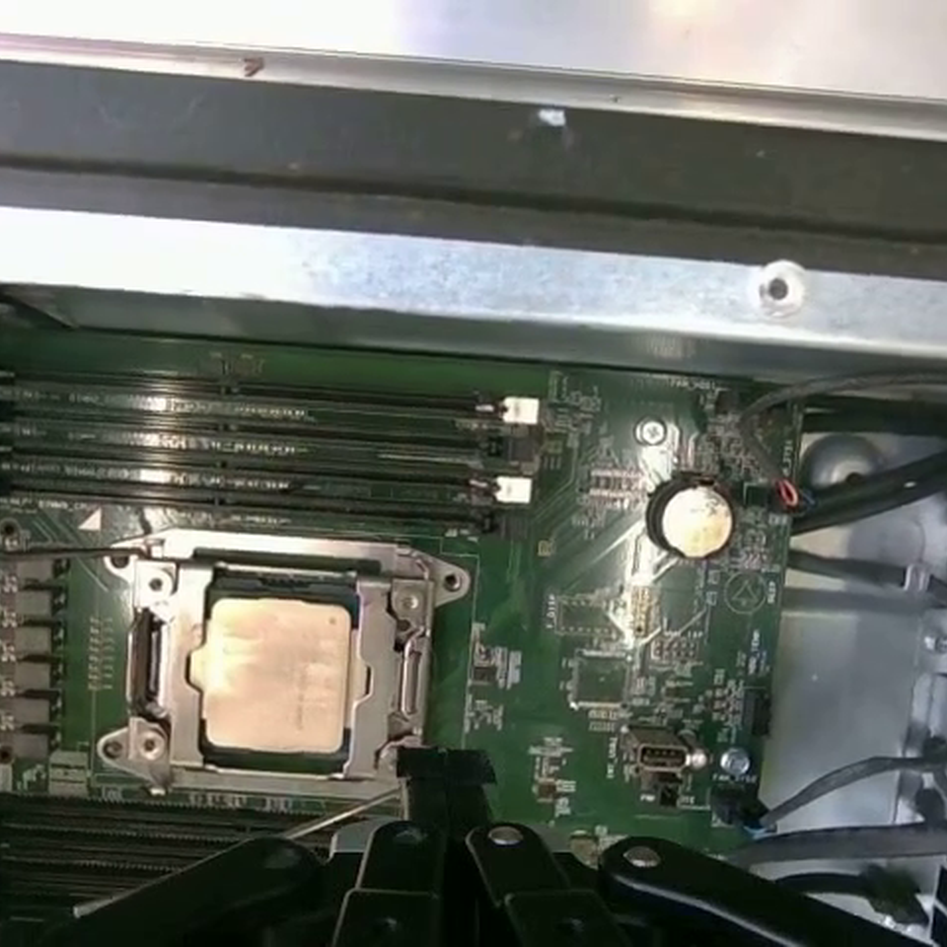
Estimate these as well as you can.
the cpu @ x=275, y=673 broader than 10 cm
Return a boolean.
false

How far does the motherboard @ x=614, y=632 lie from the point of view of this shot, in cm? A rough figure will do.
23 cm

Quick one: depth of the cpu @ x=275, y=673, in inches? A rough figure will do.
9 in

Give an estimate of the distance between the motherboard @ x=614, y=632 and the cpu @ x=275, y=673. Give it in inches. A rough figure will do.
4 in

